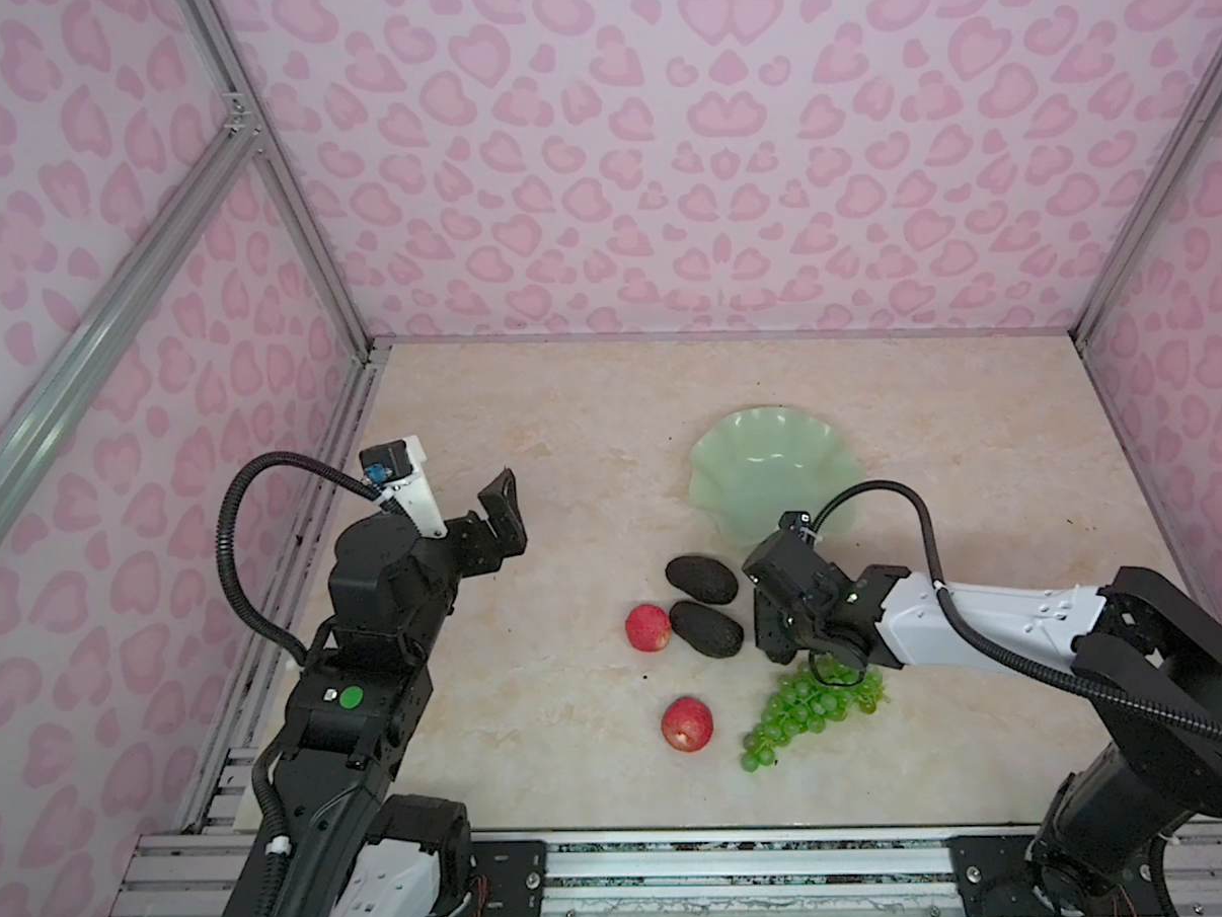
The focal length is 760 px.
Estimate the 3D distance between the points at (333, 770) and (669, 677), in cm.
45.2
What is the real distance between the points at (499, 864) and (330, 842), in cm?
34.1
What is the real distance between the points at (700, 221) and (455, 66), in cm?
38.1
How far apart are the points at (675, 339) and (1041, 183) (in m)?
0.579
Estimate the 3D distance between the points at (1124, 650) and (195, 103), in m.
1.053
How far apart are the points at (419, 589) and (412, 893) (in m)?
0.256
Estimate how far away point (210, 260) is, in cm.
90.9
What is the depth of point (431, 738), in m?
0.845
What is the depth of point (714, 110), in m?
0.980
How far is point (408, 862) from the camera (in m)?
0.620
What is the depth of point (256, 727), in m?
0.873
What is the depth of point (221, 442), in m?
0.935
